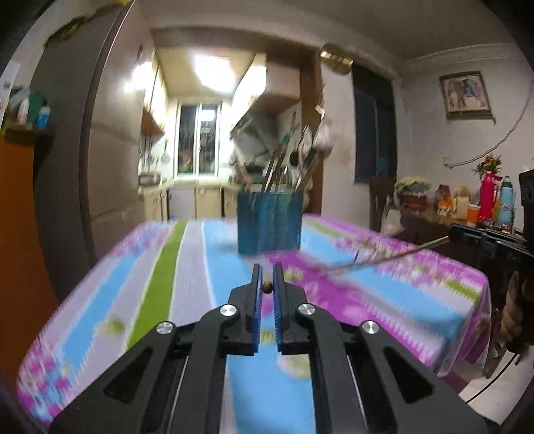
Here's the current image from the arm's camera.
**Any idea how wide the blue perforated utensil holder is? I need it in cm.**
14.1 centimeters

